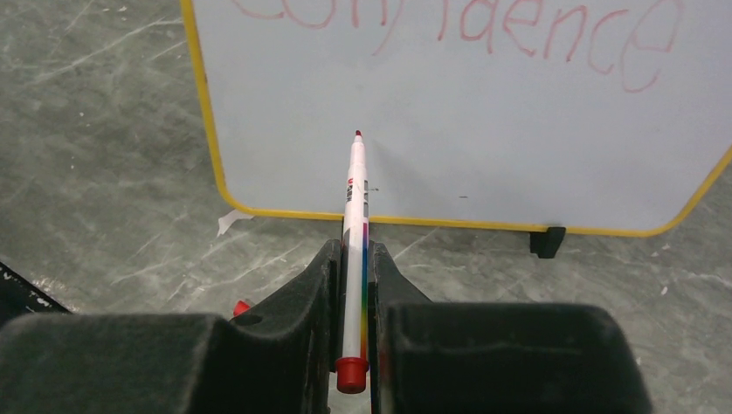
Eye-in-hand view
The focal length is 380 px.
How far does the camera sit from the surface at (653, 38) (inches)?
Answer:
8.1 in
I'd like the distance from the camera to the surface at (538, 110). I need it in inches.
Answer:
9.1 in
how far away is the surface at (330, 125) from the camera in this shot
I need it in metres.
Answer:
0.239 m
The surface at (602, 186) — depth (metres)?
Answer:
0.267 m
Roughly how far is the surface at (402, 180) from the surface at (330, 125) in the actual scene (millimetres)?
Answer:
63 mm
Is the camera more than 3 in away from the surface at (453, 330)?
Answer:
no
